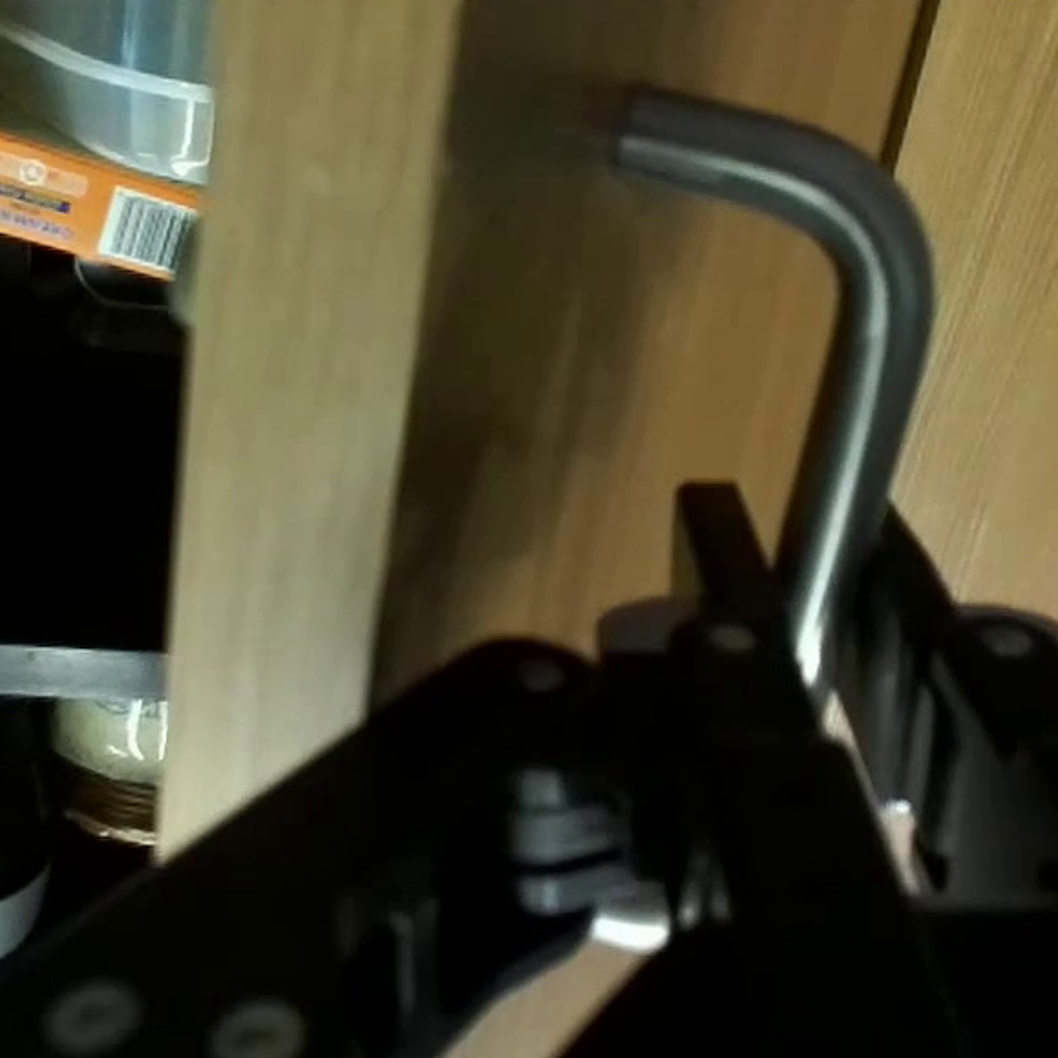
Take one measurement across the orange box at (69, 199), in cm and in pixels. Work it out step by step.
Actual size ≈ 3.9 cm
Endpoints: (56, 247), (83, 152)
Apparent size = √((83 - 56)² + (247 - 152)²) = 99 px
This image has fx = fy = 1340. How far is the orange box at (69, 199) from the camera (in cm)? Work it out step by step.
Distance = focal length × actual size / apparent size = 1340 × 3.9 / 99 = 52.8 cm
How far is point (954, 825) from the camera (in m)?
0.125
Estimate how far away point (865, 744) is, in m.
0.145
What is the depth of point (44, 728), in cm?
65.4
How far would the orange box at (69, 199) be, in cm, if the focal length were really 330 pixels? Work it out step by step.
Distance = focal length × actual size / apparent size = 330 × 3.9 / 99 = 13.0 cm
